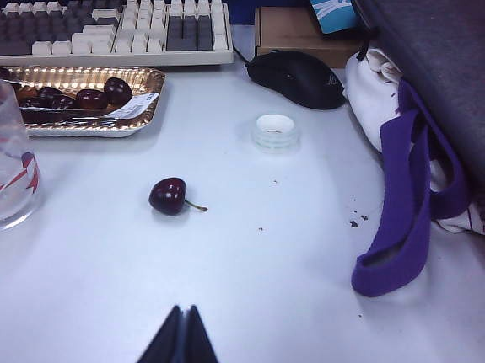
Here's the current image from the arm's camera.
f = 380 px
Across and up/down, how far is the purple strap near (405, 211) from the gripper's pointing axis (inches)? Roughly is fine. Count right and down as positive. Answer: [5, 3]
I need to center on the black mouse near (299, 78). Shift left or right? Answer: right
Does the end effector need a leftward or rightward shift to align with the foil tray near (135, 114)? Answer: left
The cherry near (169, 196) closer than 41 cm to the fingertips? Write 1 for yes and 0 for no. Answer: 1
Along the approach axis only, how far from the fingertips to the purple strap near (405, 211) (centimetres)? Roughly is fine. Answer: 14
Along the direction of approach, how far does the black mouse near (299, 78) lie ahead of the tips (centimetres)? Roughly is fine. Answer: 35
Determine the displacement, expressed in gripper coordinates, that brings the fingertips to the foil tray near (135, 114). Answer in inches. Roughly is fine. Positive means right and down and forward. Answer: [-3, 3, 11]
